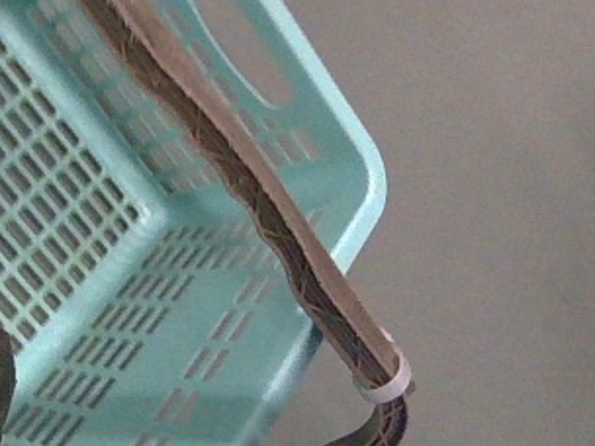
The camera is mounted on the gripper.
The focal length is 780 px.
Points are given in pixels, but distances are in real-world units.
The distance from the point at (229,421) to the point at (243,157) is 0.19m.
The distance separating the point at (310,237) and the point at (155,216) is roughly 0.35m.
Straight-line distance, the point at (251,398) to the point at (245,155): 0.18m.
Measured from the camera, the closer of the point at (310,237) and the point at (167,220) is the point at (310,237).
